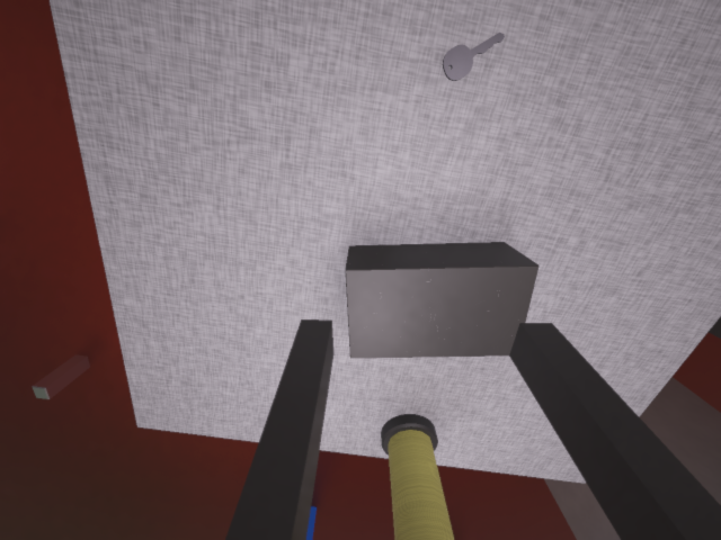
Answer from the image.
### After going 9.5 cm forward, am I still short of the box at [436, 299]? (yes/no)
Yes

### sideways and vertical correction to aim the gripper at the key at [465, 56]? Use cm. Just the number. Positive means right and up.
[+6.8, +12.2]

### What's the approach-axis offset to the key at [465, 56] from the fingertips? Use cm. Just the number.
24.3

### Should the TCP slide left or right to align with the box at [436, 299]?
right

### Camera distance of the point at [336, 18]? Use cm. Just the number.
25.0

